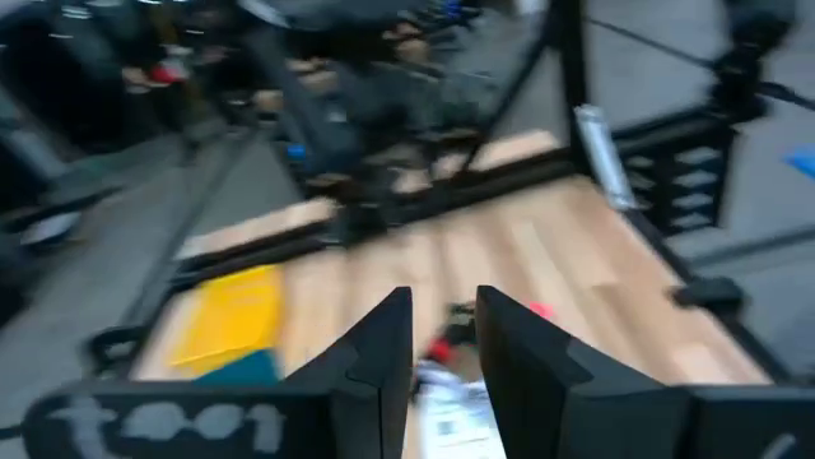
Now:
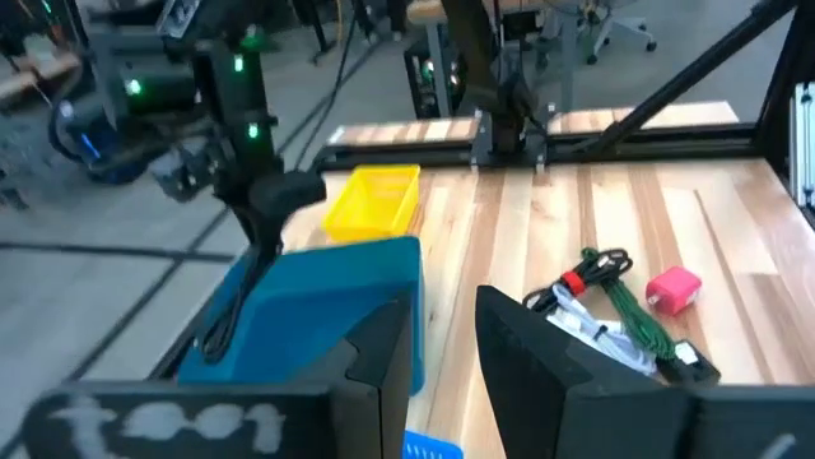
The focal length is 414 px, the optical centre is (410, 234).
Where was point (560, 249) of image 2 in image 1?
[430, 309]
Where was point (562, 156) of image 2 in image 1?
[414, 213]
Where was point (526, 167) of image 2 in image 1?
[385, 234]
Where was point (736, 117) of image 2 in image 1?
[551, 141]
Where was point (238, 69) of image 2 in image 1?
moved
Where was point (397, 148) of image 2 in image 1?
[256, 245]
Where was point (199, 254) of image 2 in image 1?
hidden
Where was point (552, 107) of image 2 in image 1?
[393, 169]
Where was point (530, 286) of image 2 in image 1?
hidden
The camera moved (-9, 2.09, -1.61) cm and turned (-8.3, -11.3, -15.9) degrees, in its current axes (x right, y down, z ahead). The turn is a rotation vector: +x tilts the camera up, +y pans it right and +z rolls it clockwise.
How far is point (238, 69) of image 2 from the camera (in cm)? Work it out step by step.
In image 1: it moved, so can't triangulate
Depth ≈ 35.7 cm
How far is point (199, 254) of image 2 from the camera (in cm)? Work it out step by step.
In image 1: hidden, so can't triangulate
Depth ≈ 225.5 cm
